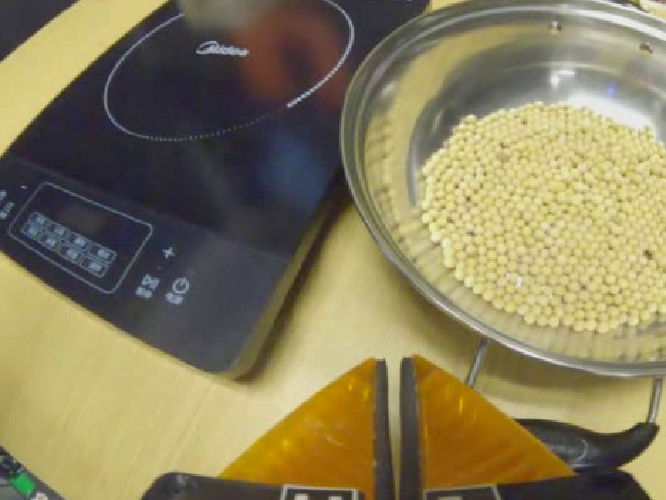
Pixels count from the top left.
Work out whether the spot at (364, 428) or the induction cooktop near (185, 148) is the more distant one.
induction cooktop near (185, 148)
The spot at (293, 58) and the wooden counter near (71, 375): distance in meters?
0.272
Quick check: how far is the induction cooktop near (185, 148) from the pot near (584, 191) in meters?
0.235
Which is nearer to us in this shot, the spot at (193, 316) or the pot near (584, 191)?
spot at (193, 316)
